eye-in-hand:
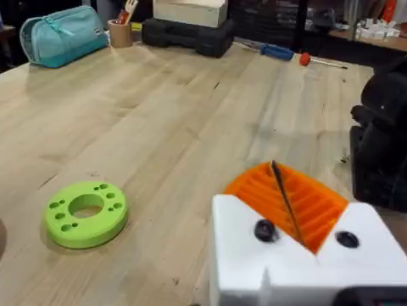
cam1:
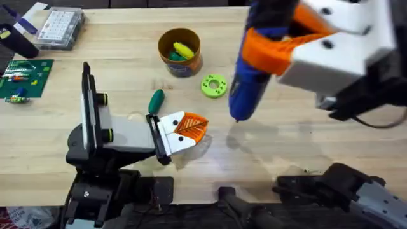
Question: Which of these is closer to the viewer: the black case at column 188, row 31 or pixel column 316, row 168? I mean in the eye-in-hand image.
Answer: pixel column 316, row 168

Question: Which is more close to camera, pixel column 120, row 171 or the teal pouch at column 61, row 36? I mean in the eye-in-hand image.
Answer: pixel column 120, row 171

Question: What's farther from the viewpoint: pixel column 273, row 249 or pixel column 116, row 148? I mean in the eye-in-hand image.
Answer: pixel column 116, row 148

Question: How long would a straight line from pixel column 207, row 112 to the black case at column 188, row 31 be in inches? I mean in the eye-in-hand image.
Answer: approximately 13.9 in

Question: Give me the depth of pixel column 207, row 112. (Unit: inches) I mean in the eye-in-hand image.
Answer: approximately 22.5 in

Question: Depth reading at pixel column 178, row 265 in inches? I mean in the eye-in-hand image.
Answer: approximately 12.2 in

